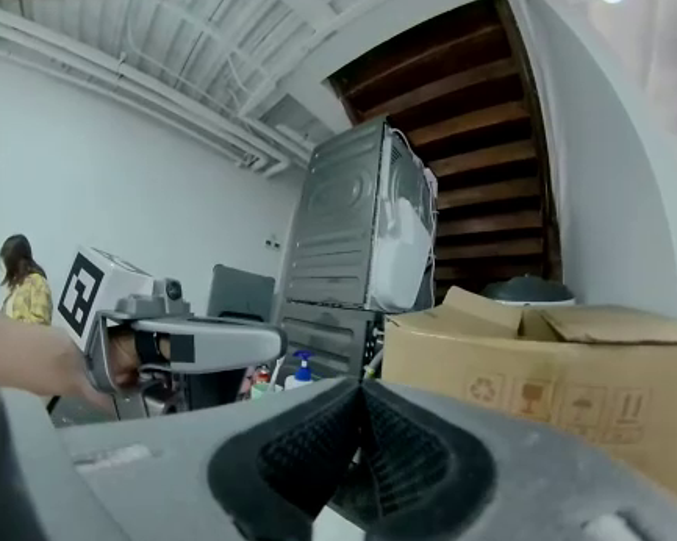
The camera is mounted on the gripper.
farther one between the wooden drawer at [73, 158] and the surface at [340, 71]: wooden drawer not found
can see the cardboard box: YES
